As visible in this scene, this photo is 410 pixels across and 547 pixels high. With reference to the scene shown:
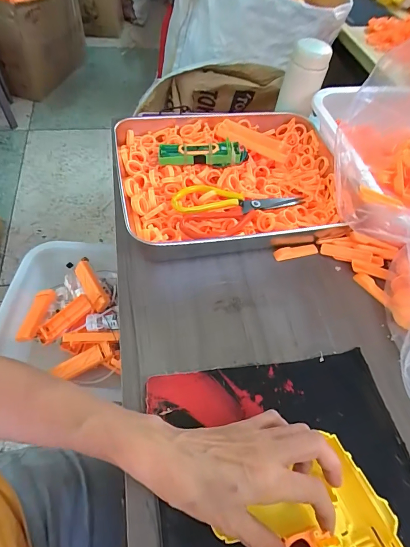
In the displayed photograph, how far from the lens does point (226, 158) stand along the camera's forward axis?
1.515 ft

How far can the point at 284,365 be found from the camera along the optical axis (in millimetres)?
351

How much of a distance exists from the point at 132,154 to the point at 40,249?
12.76 inches

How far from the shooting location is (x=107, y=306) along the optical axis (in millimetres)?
638

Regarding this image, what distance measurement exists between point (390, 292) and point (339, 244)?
0.279ft

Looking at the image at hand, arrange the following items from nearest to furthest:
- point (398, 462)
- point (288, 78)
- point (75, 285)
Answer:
point (398, 462) → point (288, 78) → point (75, 285)

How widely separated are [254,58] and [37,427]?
3.236ft

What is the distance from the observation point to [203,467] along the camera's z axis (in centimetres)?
24.1

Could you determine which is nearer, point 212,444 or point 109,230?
point 212,444

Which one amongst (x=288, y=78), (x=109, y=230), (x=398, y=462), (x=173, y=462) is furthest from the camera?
(x=109, y=230)

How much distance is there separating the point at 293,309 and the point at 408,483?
0.189 metres

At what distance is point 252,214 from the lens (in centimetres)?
42.8

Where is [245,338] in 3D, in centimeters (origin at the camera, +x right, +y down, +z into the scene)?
(4.3, 7.0, 36.6)

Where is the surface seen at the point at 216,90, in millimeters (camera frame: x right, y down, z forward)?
(29, -457, 849)

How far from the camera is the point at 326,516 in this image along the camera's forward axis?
0.246 meters

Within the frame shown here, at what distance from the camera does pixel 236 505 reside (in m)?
0.233

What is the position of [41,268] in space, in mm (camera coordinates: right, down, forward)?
(-334, -11, 696)

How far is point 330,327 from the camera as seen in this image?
38.6 cm

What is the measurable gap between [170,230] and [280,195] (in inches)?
6.39

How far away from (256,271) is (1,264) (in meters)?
1.211

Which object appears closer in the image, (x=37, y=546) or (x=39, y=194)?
(x=37, y=546)

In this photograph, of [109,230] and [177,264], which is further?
[109,230]

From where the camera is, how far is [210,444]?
25.4cm
